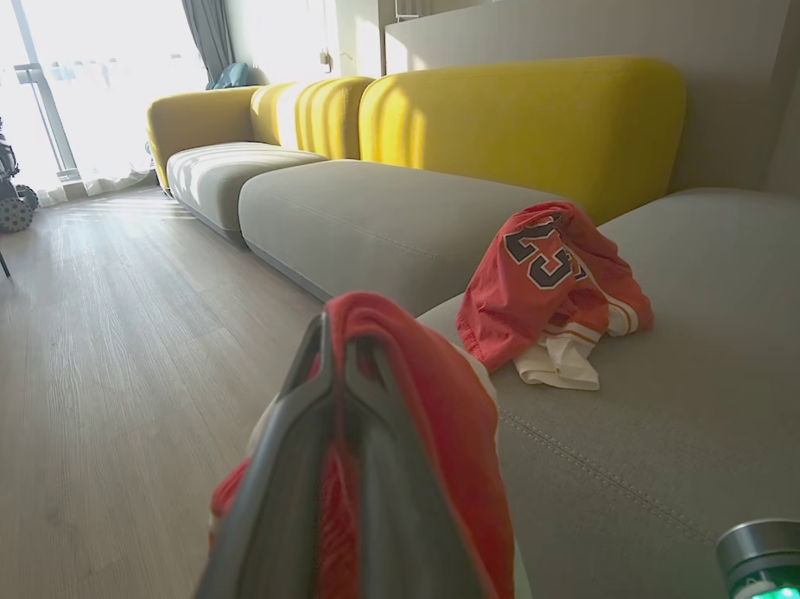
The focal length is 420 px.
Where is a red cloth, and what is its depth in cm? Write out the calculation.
Position in the image: (550, 282)
Edge pixels: (525, 209), (558, 333)
Size in the image = sqrt((558 - 525)^2 + (333 - 209)^2) = 128 px
Actual size: about 14.8 cm
Distance from the camera = focal length * actual size / size in the image = 420 * 14.8 / 128 = 48.6 cm
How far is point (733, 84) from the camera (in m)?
0.995
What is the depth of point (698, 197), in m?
0.977
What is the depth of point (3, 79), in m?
2.984
